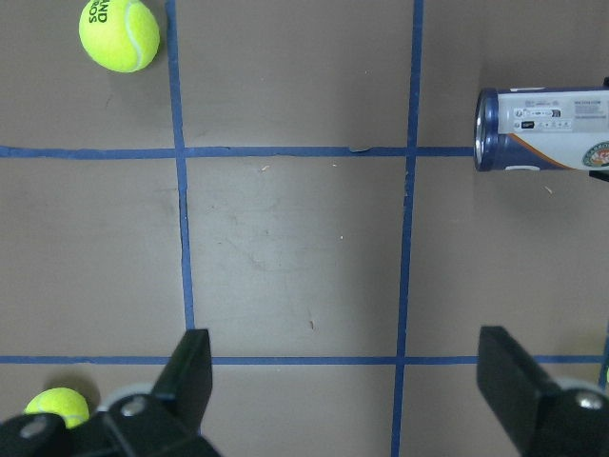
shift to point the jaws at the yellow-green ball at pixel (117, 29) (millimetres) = left: 184; up: 158
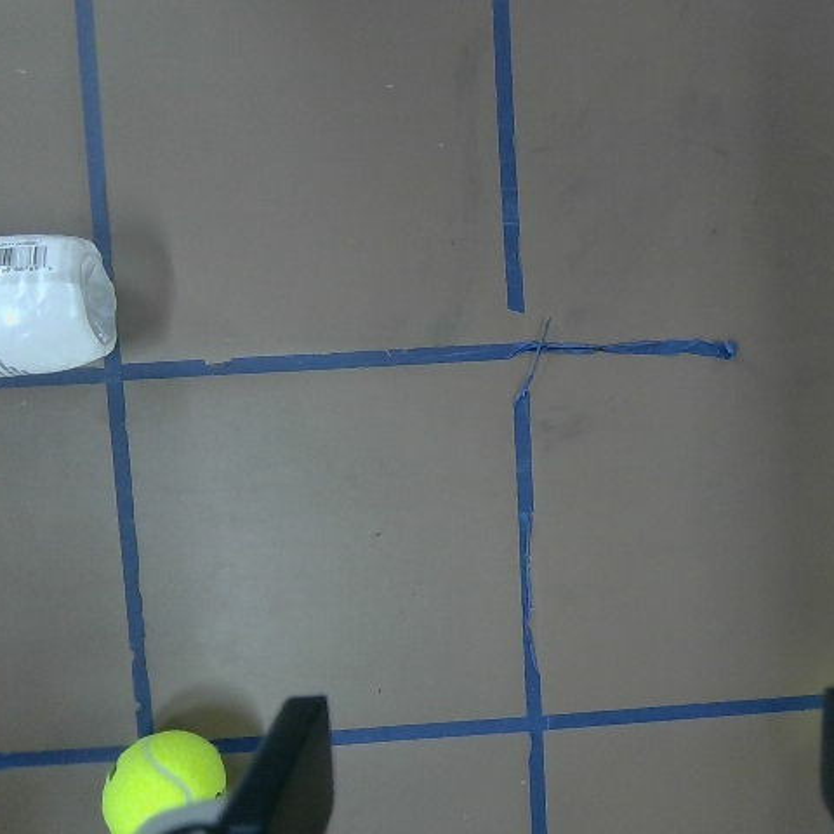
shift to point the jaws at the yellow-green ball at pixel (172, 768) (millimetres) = left: 206; down: 170
